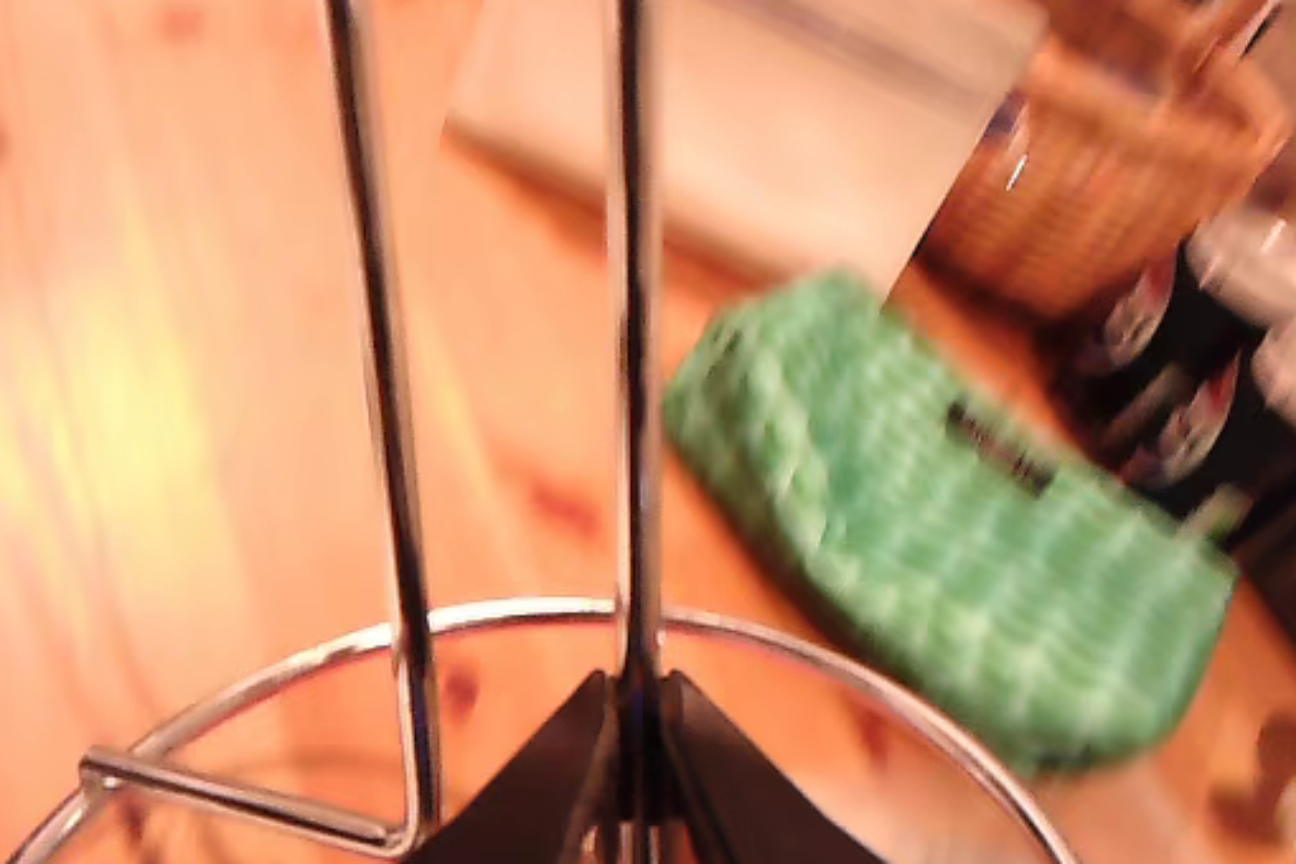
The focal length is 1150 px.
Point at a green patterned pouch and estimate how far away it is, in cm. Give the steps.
Pixel: (933, 524)
Edge pixels: (695, 347), (1185, 711)
Size in pixels = sqrt((1185 - 695)^2 + (711 - 347)^2) = 610 px
Actual size ≈ 21.3 cm
Distance = focal length * actual size / size in pixels = 1150 * 21.3 / 610 = 40.2 cm
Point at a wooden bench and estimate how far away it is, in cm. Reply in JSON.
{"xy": [95, 359], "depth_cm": 38.2}
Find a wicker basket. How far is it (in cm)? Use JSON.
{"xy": [1114, 130], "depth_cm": 51.2}
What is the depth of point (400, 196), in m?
0.491
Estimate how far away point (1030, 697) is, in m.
0.376
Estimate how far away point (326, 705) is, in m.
0.336
